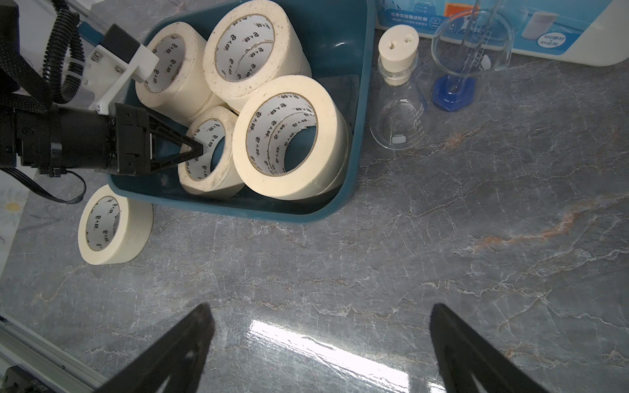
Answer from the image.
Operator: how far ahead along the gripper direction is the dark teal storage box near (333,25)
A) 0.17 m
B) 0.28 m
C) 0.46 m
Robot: B
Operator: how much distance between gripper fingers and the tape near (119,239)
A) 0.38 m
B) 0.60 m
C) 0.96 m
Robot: A
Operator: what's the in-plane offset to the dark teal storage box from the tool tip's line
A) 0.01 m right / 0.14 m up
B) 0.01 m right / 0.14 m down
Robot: A
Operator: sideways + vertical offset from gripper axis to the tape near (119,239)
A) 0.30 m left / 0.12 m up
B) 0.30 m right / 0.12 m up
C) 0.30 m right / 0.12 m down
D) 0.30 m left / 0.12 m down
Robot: D
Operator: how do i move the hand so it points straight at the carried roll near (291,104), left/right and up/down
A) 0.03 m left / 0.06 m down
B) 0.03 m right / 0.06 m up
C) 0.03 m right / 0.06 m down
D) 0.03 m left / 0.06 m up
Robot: D
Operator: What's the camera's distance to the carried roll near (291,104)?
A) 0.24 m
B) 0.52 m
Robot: A
